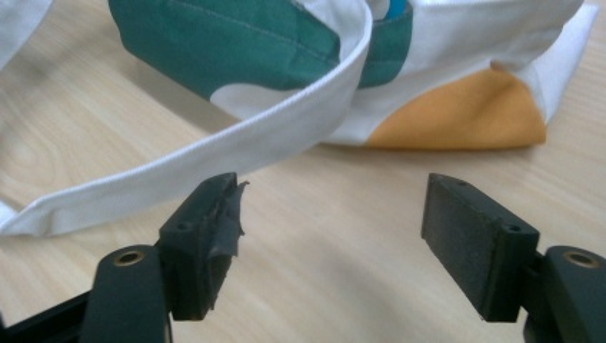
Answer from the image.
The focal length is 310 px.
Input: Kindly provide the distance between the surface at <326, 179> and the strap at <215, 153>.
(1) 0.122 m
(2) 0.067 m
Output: (2)
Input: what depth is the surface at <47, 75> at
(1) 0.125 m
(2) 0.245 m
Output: (2)
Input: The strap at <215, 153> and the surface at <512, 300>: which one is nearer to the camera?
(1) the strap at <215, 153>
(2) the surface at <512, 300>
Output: (2)
